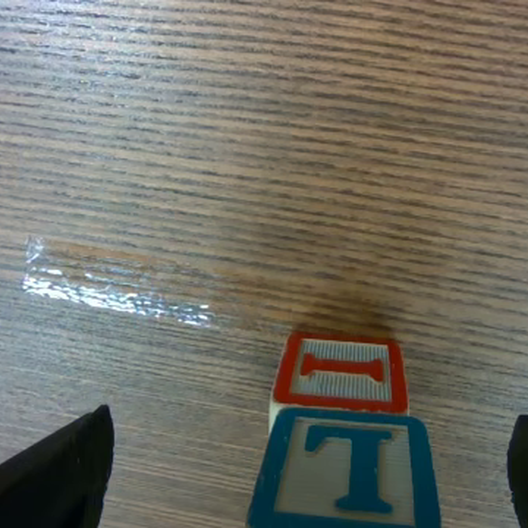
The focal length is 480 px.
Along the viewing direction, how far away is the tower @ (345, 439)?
0.091 m.

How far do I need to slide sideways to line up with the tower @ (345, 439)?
0.007 m right.

